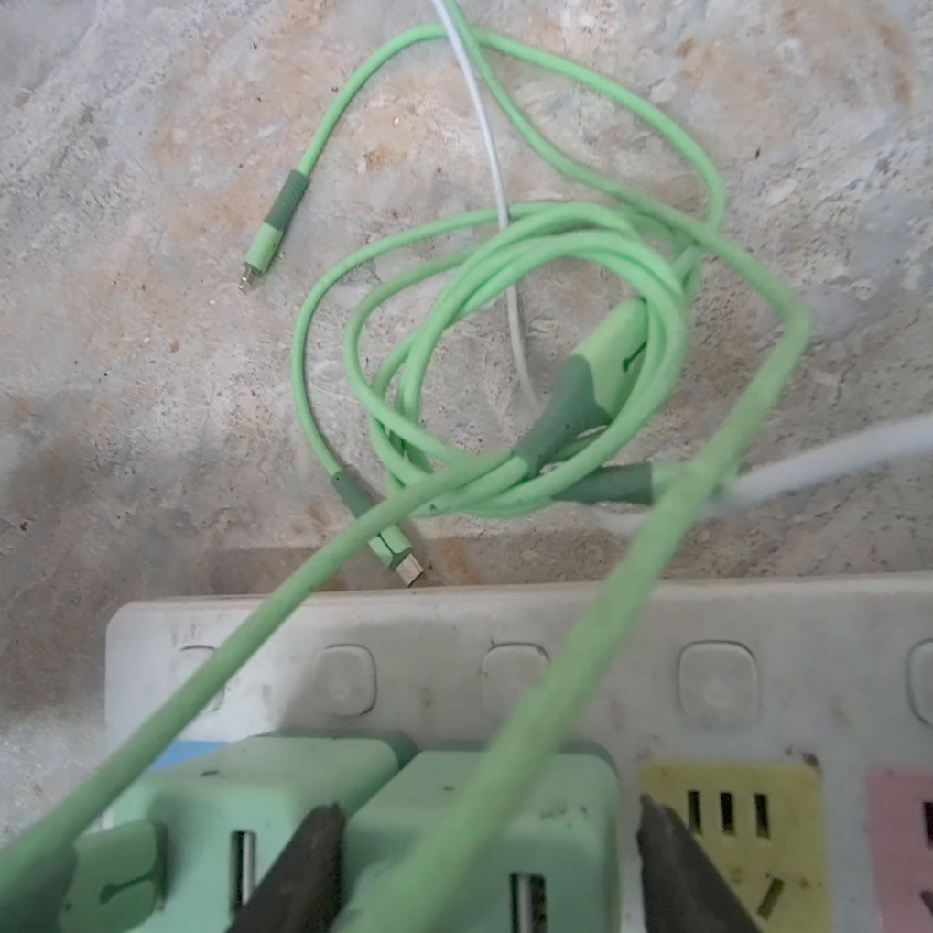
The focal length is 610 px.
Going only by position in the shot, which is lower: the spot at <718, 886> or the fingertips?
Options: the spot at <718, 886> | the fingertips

the spot at <718, 886>

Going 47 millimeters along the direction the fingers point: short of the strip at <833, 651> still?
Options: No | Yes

No

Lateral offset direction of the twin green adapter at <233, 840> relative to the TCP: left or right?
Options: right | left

left

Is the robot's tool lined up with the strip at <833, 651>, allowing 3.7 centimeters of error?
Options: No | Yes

No

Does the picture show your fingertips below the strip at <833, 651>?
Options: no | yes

yes

